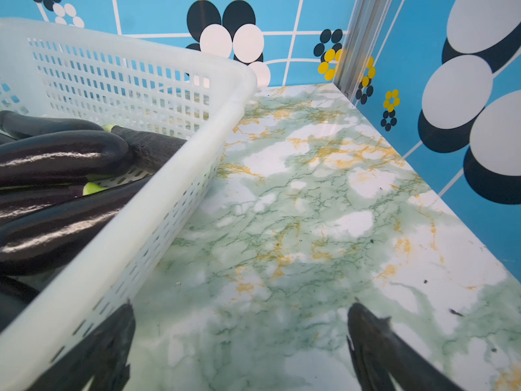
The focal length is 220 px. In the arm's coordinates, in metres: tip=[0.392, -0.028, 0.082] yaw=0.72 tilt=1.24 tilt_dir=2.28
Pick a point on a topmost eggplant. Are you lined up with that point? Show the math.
Topmost eggplant: pixel (28, 162)
Where the gripper would land if it went straight down: (233, 351)
Error right in the picture ≈ -0.155 m
Error up in the picture ≈ 0.096 m
Picture right, in the arm's axes = (cos(yaw), sin(yaw)) = (cos(0.72), sin(0.72)) = (0.752, 0.659)
Picture up, in the arm's axes = (-sin(yaw), cos(yaw)) = (-0.659, 0.752)
Move = error right * picture right + error up * picture up = -0.155 * (0.752, 0.659) + 0.096 * (-0.659, 0.752) = (-0.180, -0.030) m
New position = tip + move = (0.392, -0.028) + (-0.180, -0.030) = (0.212, -0.058) m
Distance to move = sqrt((-0.180)^2 + (-0.030)^2) = 0.182 m
Lined up (within 0.02 m)? 0.182 >= 0.02, so no
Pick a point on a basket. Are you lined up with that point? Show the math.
Basket: pixel (147, 209)
Where the gripper would land if it went straight down: (233, 351)
Error right in the picture ≈ -0.036 m
Error up in the picture ≈ 0.023 m
Picture right, in the arm's axes = (cos(yaw), sin(yaw)) = (cos(0.72), sin(0.72)) = (0.752, 0.659)
Picture up, in the arm's axes = (-sin(yaw), cos(yaw)) = (-0.659, 0.752)
Move = error right * picture right + error up * picture up = -0.036 * (0.752, 0.659) + 0.023 * (-0.659, 0.752) = (-0.042, -0.006) m
New position = tip + move = (0.392, -0.028) + (-0.042, -0.006) = (0.350, -0.034) m
Distance to move = sqrt((-0.042)^2 + (-0.006)^2) = 0.042 m
Lined up (within 0.02 m)? 0.042 >= 0.02, so no
